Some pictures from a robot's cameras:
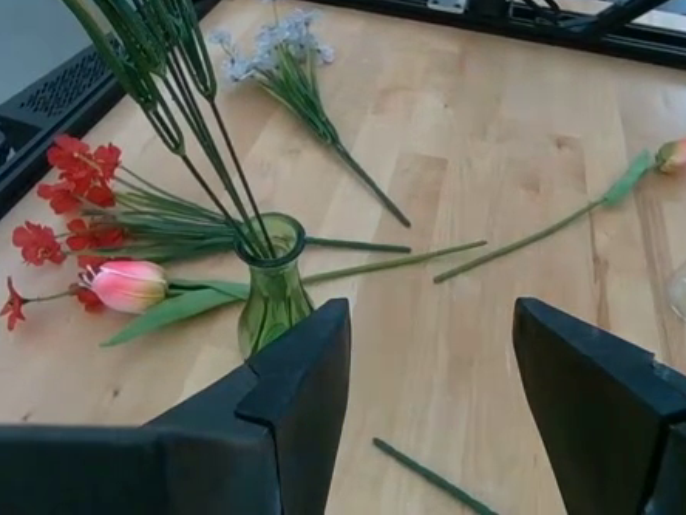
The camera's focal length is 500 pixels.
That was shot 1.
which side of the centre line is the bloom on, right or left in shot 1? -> Left.
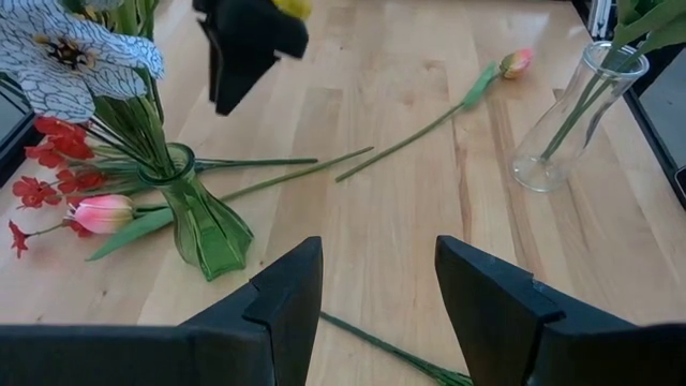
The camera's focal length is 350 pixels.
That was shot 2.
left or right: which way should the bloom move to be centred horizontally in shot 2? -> Right.
